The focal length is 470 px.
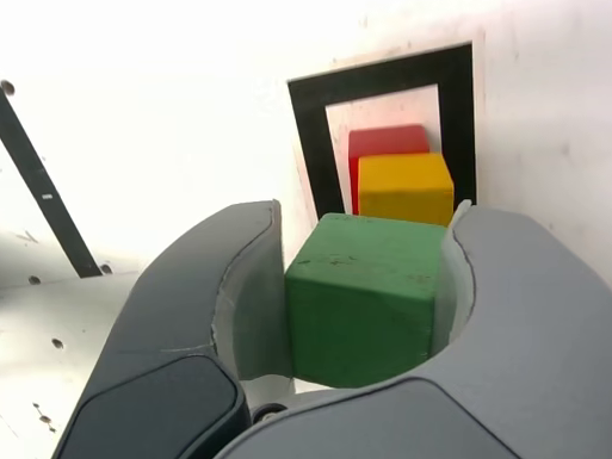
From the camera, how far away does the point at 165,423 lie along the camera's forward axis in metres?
0.07

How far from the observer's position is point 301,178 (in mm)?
288

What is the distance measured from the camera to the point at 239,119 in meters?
0.27

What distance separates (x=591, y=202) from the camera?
0.918ft

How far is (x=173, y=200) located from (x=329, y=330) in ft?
0.68

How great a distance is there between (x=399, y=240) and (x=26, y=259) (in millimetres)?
314

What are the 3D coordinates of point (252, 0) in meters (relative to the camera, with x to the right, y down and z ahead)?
(-0.028, -0.117, 0.241)

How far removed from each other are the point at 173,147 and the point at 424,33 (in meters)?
0.15

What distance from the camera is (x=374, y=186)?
21.1 cm

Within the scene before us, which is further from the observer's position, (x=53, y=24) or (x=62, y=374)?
(x=62, y=374)

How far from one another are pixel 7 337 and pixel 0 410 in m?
0.12

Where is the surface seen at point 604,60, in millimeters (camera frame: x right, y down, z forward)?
(150, -85, 242)

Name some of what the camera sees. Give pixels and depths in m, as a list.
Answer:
- green cube (365, 302): 0.119 m

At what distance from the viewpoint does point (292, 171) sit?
0.29 metres

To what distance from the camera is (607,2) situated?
230 mm

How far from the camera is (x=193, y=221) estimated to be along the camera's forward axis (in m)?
0.31

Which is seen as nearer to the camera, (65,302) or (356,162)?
(356,162)

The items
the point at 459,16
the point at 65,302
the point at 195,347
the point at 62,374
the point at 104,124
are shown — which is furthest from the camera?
the point at 62,374
